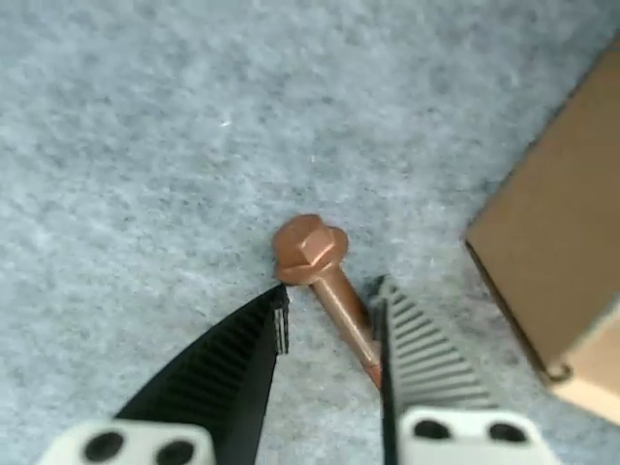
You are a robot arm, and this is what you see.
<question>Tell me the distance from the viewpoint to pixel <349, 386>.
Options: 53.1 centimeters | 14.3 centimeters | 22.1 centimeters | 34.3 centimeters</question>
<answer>14.3 centimeters</answer>
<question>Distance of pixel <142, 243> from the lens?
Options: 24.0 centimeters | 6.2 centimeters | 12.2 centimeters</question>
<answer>12.2 centimeters</answer>
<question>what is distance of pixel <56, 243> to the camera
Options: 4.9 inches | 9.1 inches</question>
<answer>4.9 inches</answer>
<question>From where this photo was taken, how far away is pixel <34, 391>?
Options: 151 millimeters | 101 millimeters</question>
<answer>151 millimeters</answer>
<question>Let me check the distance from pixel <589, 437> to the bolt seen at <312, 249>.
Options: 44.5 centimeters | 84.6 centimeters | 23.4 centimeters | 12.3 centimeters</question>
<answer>12.3 centimeters</answer>
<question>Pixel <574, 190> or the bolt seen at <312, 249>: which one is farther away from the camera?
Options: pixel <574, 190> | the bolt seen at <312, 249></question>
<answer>the bolt seen at <312, 249></answer>
